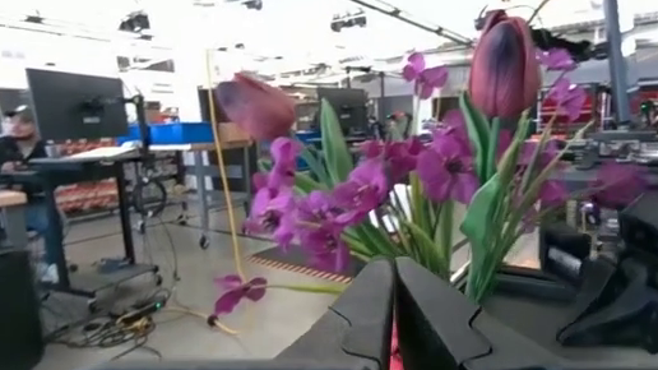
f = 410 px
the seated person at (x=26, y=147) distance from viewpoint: 276.9 centimeters.
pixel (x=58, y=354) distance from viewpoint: 218.6 centimeters.
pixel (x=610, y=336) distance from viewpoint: 29.8 centimeters.
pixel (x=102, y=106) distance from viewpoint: 288.7 centimeters.
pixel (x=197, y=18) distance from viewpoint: 527.5 centimeters.
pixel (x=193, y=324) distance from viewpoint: 245.0 centimeters.
